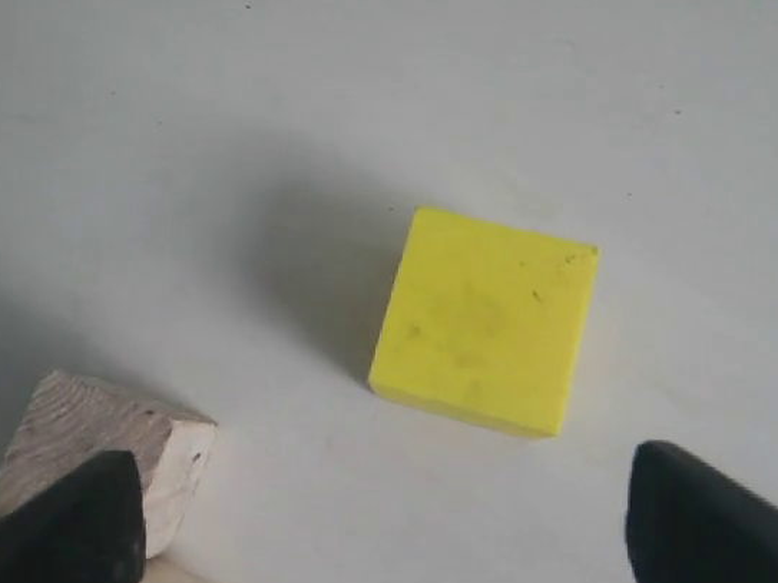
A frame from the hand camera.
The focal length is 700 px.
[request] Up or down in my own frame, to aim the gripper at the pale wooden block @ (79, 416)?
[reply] down
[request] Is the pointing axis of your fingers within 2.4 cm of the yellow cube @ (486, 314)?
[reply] nope
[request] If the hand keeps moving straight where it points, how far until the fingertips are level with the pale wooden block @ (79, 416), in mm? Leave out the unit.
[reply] 107
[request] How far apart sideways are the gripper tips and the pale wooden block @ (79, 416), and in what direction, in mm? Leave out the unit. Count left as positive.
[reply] 98
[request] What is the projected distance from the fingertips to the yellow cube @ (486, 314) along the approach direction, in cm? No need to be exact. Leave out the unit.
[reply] 10
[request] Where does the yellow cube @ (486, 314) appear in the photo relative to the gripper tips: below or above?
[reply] above
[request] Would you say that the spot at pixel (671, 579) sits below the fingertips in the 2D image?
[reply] yep
